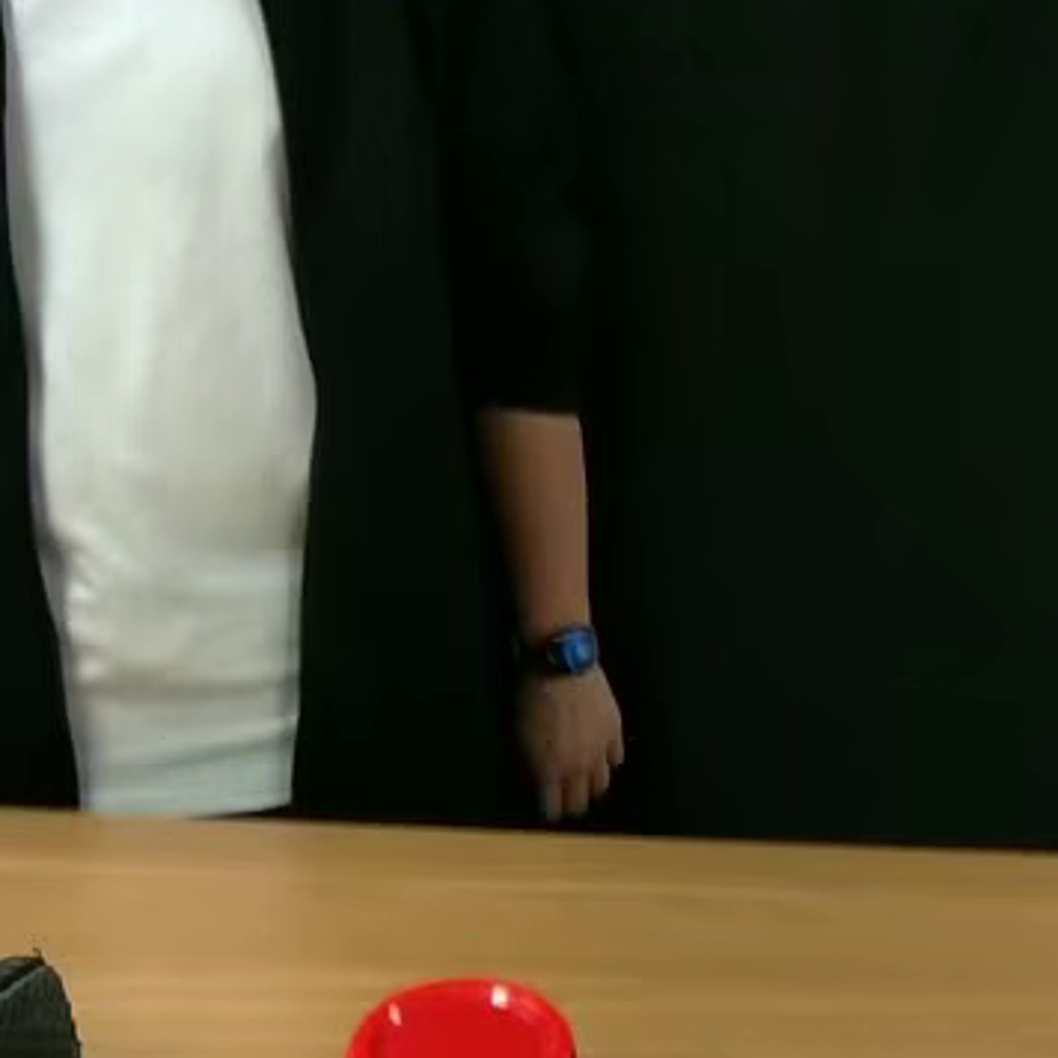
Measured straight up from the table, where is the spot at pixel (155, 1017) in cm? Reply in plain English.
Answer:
It's 0.0 cm up.
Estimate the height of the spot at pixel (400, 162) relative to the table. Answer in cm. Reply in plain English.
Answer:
It's 37.0 cm up.
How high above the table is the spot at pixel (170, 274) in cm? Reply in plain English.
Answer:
Its height is 30.6 cm.
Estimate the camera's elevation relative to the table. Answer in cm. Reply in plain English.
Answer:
The camera is at 31.8 cm.
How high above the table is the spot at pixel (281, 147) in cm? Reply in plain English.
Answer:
It's 37.4 cm up.
